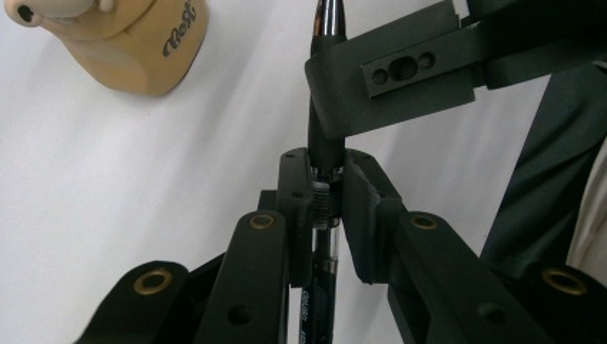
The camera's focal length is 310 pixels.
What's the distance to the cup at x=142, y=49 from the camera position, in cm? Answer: 15.2 cm.
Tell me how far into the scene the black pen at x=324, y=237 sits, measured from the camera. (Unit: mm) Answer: 103 mm.
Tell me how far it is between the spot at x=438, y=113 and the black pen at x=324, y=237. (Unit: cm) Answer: 13.1 cm.
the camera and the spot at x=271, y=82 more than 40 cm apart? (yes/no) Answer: No.
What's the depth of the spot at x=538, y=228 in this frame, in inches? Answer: 8.6 in.
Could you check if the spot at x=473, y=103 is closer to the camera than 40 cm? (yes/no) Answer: Yes.
